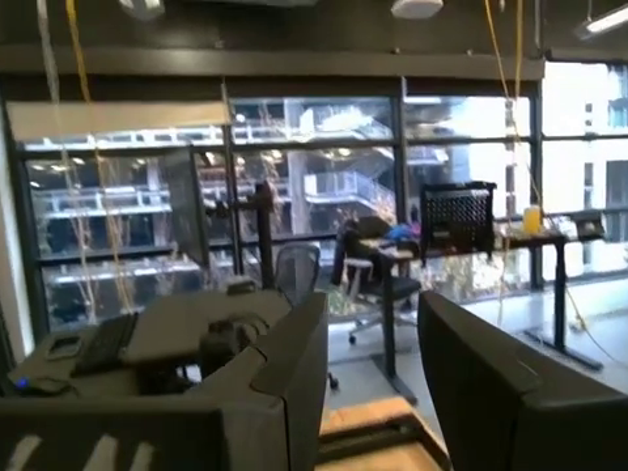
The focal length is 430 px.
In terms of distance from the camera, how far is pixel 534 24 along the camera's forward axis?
4433mm

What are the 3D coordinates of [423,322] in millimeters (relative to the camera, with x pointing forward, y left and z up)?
(99, -26, -21)

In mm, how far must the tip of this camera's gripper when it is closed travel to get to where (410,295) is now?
3800

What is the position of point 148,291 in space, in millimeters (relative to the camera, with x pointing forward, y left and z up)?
(3852, 1463, -495)

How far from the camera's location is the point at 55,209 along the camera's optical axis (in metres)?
3.683

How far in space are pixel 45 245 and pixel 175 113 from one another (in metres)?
1.572

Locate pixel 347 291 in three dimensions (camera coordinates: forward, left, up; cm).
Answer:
(386.3, -31.2, -50.7)

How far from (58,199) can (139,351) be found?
3.141 metres

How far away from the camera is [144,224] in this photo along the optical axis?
12.555ft

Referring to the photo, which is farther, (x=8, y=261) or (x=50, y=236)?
(x=50, y=236)

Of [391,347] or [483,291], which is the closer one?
[391,347]

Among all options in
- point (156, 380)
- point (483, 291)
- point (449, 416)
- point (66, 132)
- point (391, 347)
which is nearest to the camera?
point (449, 416)

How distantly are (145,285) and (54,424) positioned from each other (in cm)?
410.4

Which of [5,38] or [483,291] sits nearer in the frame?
[5,38]

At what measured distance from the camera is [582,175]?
4779mm

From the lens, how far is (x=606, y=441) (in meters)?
0.042

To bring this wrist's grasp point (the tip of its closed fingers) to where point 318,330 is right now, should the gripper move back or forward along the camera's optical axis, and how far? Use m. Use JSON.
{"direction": "back", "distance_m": 0.025}

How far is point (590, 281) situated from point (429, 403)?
3433 mm

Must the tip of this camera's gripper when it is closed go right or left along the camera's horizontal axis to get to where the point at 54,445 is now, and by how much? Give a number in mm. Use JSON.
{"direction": "left", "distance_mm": 38}

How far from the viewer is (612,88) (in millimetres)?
4759

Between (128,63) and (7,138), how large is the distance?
112.5 centimetres

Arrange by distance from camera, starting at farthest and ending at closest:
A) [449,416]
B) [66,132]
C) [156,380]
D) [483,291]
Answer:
[483,291]
[66,132]
[156,380]
[449,416]

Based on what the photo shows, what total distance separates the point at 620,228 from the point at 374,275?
3415mm

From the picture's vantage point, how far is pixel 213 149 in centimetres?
391.5

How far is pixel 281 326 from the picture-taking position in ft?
0.272

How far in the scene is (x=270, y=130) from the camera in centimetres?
400.9

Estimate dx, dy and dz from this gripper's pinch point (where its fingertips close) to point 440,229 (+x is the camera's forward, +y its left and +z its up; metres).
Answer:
(2.459, -0.762, 0.055)
